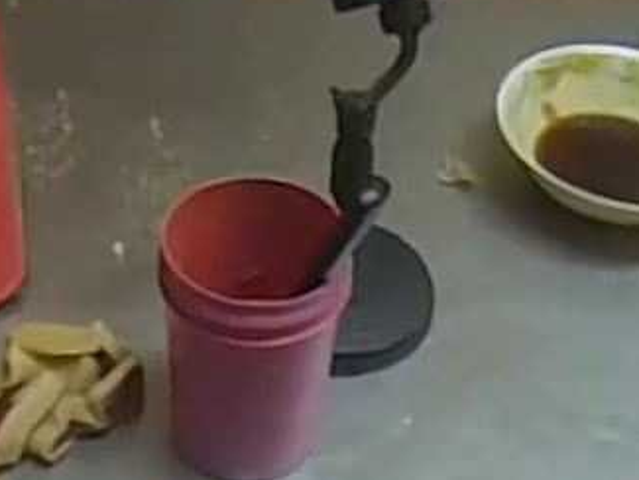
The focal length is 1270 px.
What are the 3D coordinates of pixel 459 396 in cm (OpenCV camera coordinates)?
(7.8, 8.8, 70.8)

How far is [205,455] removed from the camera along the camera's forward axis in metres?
0.648

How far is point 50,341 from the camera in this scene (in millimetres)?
660

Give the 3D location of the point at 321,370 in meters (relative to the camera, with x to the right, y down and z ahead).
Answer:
(0.001, 0.065, 0.630)

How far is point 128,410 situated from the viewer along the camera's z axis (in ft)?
2.222

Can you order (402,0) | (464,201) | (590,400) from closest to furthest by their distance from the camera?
(402,0) → (590,400) → (464,201)

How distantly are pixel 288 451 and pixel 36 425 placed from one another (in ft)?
0.415

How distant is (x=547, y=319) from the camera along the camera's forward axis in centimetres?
75.0

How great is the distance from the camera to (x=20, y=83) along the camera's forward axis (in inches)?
34.40

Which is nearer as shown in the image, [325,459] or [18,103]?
[325,459]

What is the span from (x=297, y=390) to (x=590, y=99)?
0.347 meters

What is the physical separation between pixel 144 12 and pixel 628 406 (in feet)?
1.426

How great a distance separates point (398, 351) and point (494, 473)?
3.70 inches

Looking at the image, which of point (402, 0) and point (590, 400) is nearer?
point (402, 0)

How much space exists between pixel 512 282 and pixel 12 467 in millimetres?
311

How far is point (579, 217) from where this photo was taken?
0.815m

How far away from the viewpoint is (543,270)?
0.779 meters

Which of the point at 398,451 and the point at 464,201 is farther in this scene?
the point at 464,201

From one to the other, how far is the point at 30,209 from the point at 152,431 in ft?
0.582

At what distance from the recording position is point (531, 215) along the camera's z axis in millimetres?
815

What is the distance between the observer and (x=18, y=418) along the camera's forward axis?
64.2cm

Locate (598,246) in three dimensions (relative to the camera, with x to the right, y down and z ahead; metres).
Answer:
(0.178, 0.004, 0.798)

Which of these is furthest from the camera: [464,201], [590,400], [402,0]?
[464,201]
